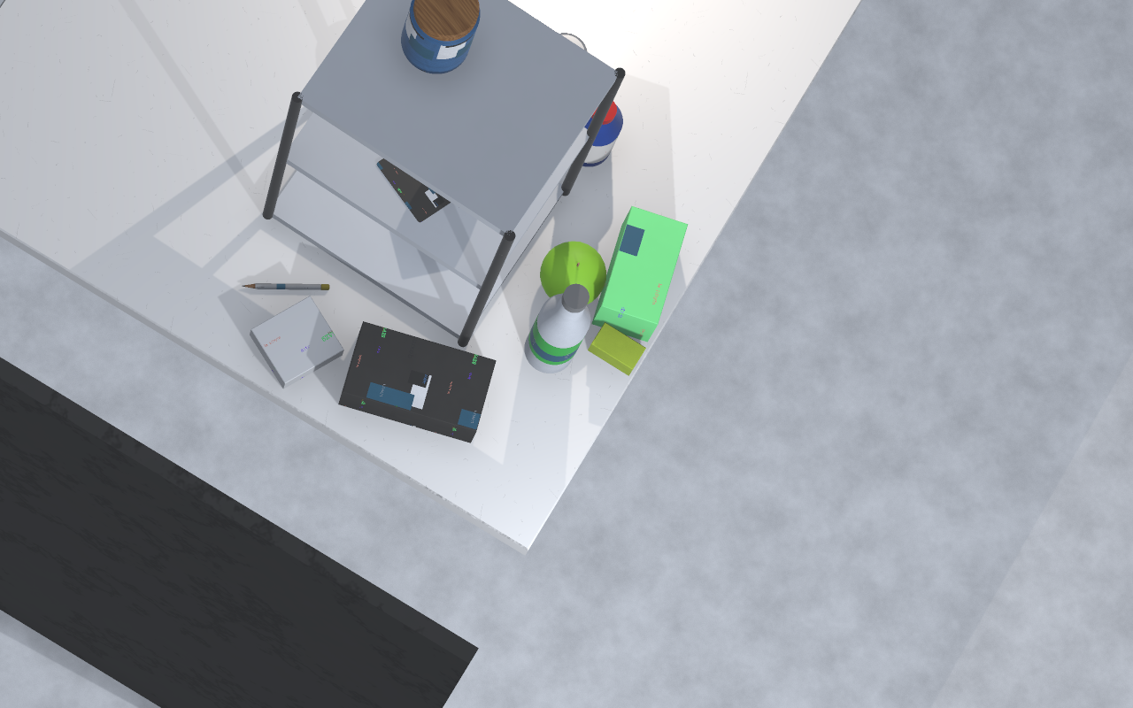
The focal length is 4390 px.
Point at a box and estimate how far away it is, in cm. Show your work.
Pixel: (417, 382)
Edges: (351, 363), (484, 401)
Size in the image = √((484 − 351)² + (401 − 363)²) = 138 px
True size ≈ 16.3 cm
Depth = focal length × true size / size in the image = 4390 × 16.3 / 138 = 518.5 cm
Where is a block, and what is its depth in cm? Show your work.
Pixel: (616, 349)
Edges: (596, 336), (637, 361)
Size in the image = √((637 − 596)² + (361 − 336)²) = 48 px
True size ≈ 5.8 cm
Depth = focal length × true size / size in the image = 4390 × 5.8 / 48 = 530.5 cm
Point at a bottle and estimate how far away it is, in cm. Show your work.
Pixel: (558, 330)
Edges: (537, 315), (581, 339)
Size in the image = √((581 − 537)² + (339 − 315)²) = 50 px
True size ≈ 5.9 cm
Depth = focal length × true size / size in the image = 4390 × 5.9 / 50 = 518.0 cm
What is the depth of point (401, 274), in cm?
521.9
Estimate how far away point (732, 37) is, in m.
5.372
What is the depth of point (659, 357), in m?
6.051
